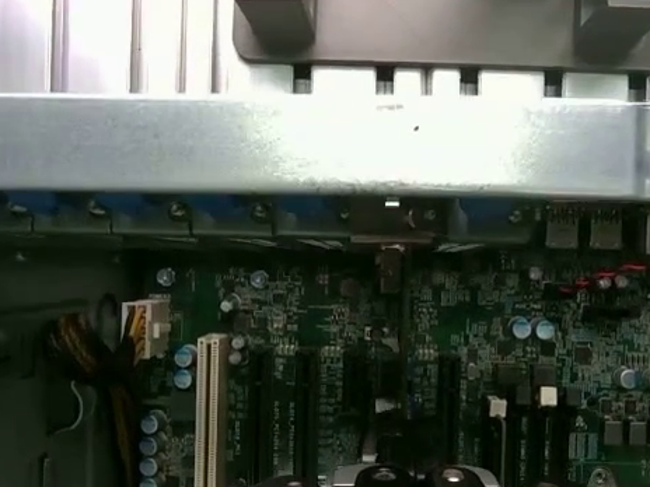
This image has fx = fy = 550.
<question>How far back from the lens is the surface at 121,330?
A) 13.7cm B) 24.2cm C) 75.5cm D) 42.8cm</question>
<answer>B)</answer>
<question>Determine whether the surface at 121,112 or the surface at 86,365 is closer to the camera.
A) the surface at 86,365 B) the surface at 121,112</question>
<answer>B)</answer>
<question>Does the surface at 258,66 sit beyond the 60cm mark from the camera?
A) Yes B) No</question>
<answer>B)</answer>
<question>In this picture, how far from the camera is the surface at 79,329?
A) 18.6cm B) 10.8cm</question>
<answer>A)</answer>
<question>quick q: the surface at 346,435 under 17cm from the cam?
A) No B) Yes</question>
<answer>A)</answer>
